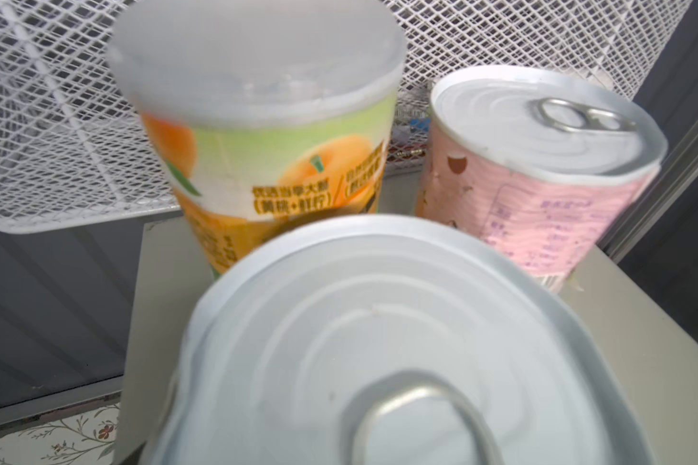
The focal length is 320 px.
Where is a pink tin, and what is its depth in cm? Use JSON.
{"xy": [545, 153], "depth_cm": 9.8}
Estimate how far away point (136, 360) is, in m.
0.115
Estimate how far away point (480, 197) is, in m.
0.103
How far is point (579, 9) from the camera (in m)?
0.161
